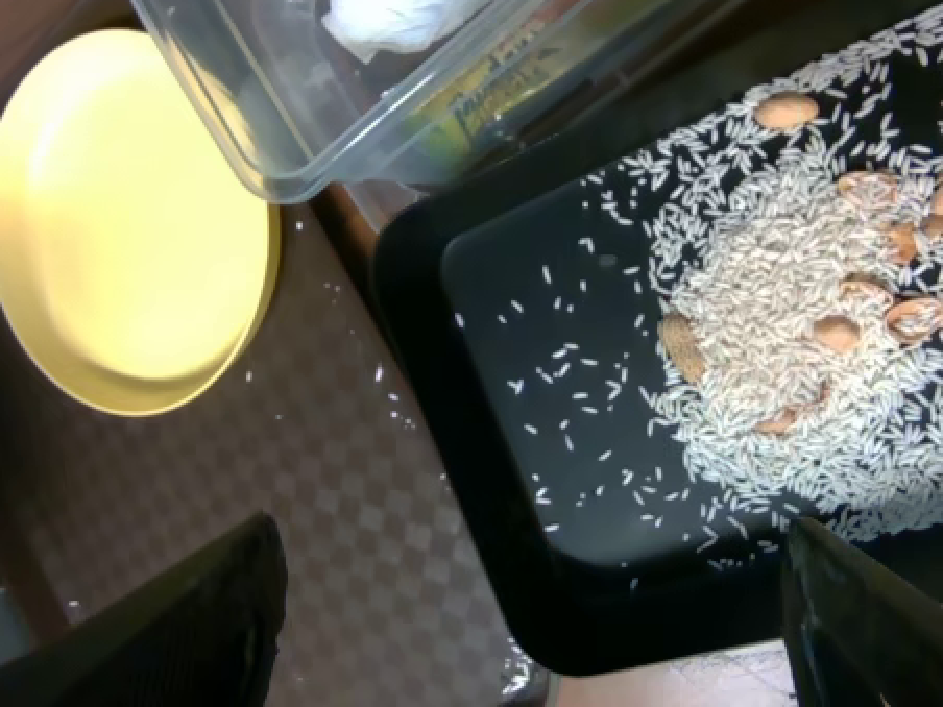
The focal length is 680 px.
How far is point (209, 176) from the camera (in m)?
0.324
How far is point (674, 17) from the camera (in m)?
0.242
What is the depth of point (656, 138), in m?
0.257
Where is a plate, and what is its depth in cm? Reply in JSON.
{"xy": [128, 230], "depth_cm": 34.6}
